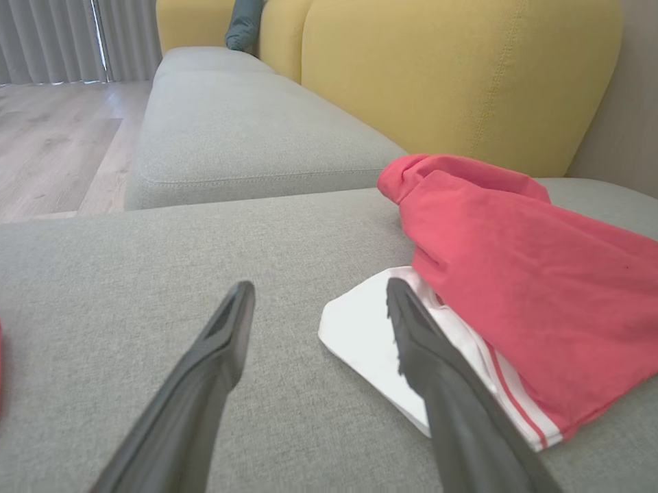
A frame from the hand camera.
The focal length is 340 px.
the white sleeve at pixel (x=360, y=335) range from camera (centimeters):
20.2
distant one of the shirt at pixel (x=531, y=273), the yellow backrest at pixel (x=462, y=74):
yellow backrest
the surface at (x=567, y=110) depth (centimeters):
64.4
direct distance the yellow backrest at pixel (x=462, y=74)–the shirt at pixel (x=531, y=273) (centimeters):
52.9
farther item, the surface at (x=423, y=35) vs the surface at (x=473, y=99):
surface at (x=423, y=35)
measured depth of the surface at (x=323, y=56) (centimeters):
122.7
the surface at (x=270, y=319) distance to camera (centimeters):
23.0
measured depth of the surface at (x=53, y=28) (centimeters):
267.2
